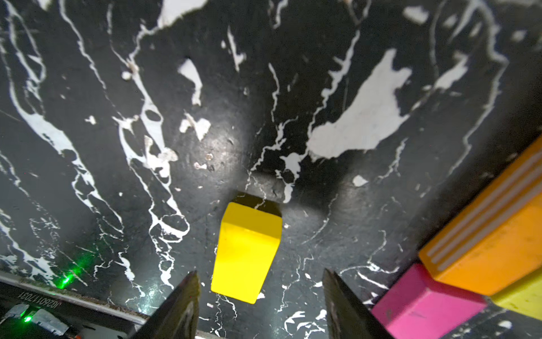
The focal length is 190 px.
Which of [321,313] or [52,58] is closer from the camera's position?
[52,58]

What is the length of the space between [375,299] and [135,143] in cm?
16.7

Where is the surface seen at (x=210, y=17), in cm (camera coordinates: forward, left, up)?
(6.5, 1.8, 4.9)

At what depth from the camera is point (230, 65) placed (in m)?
0.07

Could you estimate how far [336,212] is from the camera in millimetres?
96

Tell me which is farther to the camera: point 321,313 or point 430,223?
point 321,313

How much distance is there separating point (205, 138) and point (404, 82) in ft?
0.26

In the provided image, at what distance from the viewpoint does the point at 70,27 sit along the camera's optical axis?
0.240ft

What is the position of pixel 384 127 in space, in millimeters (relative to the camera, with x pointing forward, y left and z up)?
(74, -47, 16)

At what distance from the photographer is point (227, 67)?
0.07 metres

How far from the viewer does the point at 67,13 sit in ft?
0.23

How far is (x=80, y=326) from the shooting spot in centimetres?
20.6

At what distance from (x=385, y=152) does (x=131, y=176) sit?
126 millimetres

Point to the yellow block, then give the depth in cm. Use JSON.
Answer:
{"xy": [247, 252], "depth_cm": 9.8}

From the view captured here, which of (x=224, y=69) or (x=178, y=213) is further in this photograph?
(x=178, y=213)

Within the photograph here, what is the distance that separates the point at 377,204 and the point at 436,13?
0.223 feet

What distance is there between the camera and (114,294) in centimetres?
17.9

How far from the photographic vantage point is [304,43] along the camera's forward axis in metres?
0.07
